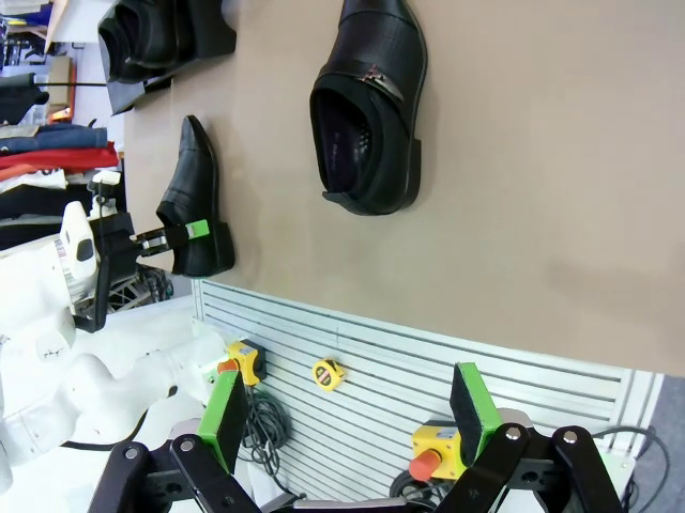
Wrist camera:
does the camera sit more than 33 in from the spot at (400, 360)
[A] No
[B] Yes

A

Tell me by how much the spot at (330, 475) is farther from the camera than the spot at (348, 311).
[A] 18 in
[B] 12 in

B

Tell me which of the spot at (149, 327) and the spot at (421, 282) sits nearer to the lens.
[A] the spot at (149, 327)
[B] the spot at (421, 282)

B

